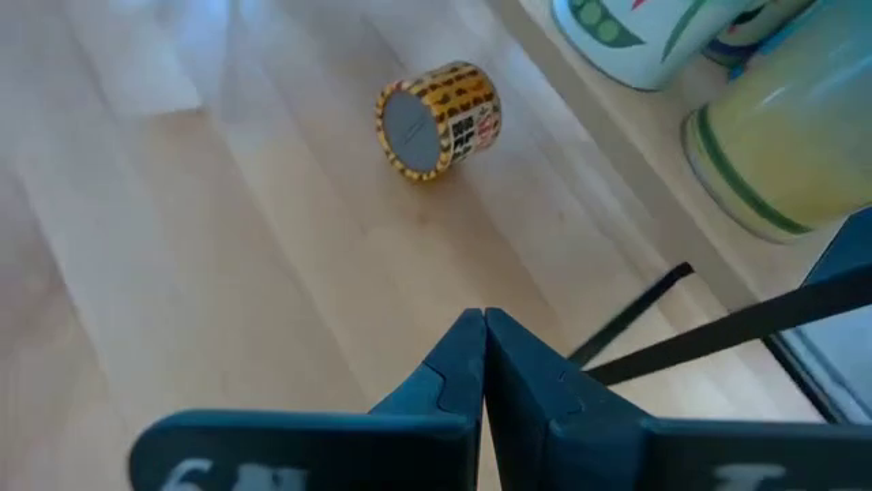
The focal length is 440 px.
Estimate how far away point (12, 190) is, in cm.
20.7
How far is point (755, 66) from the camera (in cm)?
16.1
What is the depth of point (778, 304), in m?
0.14
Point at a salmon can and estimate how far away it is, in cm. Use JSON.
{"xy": [438, 108], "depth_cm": 26.3}
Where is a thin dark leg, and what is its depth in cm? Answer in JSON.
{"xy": [837, 295], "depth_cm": 13.3}
